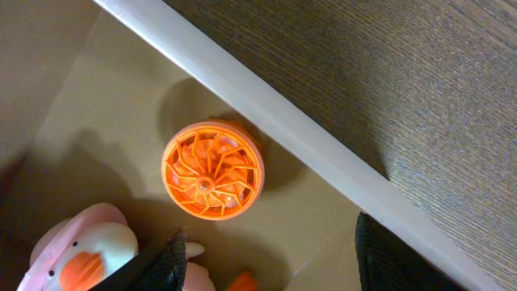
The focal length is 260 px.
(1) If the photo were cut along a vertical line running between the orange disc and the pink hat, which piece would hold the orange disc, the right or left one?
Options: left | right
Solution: right
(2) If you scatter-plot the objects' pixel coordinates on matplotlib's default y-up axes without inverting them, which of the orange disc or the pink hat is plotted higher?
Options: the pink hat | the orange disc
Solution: the pink hat
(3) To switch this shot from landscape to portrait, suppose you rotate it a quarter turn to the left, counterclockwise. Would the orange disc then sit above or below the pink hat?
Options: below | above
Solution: above
